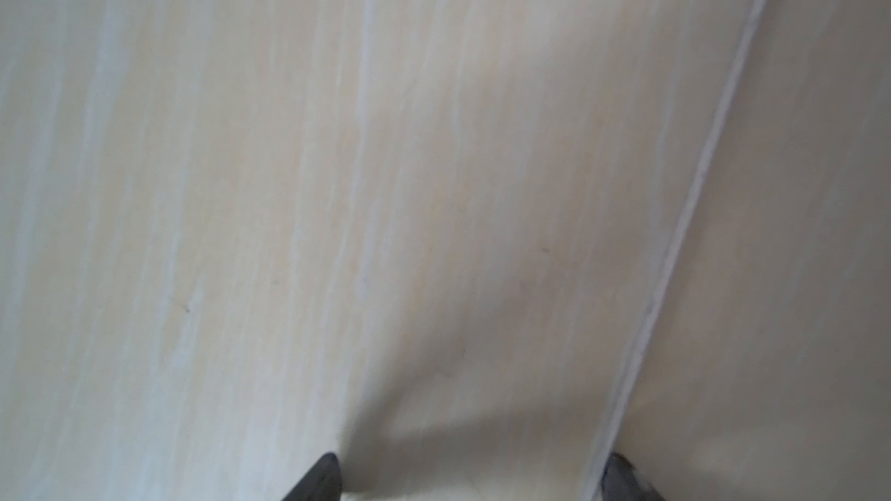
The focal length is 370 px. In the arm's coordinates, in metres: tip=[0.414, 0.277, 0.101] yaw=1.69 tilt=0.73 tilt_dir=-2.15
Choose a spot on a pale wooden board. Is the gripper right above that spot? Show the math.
Pale wooden board: at (813, 426)
Where the gripper would land: (479, 461)
Error right in the picture ≈ 0.072 m
Error up in the picture ≈ 0.013 m
Picture right, in the arm's axes = (cos(yaw), sin(yaw)) = (cos(1.69), sin(1.69)) = (-0.119, 0.993)
Picture up, in the arm's axes = (-sin(yaw), cos(yaw)) = (-0.993, -0.119)
Move = error right · picture right + error up · picture up = 0.072 · (-0.119, 0.993) + 0.013 · (-0.993, -0.119) = (-0.021, 0.070) m
Target = tip + move = (0.414, 0.277) + (-0.021, 0.070) = (0.393, 0.347) m
Distance to move = √((-0.021)² + 0.070²) = 0.073 m
Lined up (within 0.02 m)? 0.073 ≥ 0.02, so no
